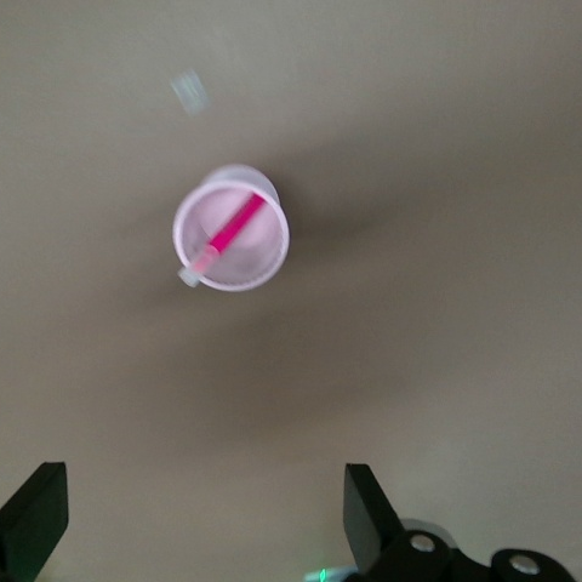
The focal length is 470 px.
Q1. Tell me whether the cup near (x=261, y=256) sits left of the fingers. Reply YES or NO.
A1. NO.

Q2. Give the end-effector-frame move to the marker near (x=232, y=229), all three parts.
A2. 1 cm to the right / 10 cm up / 25 cm forward.

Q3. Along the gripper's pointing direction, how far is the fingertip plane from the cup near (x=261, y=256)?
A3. 27 cm.

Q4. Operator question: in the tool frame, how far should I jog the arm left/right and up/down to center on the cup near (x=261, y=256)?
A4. 3 cm to the right / 7 cm up.

